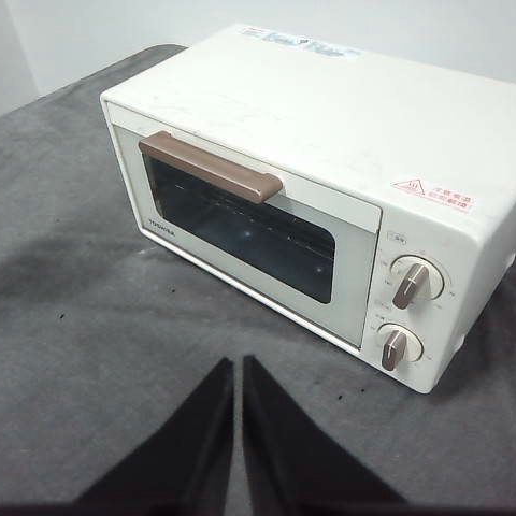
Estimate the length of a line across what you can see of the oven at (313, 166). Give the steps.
True size ≈ 26.5 cm
Edge pixels: (243, 292), (376, 55)
Apparent size = √((376 - 243)² + (292 - 55)²) = 272 px
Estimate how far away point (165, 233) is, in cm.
55.8
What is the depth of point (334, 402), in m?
0.432
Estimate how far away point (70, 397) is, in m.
0.455
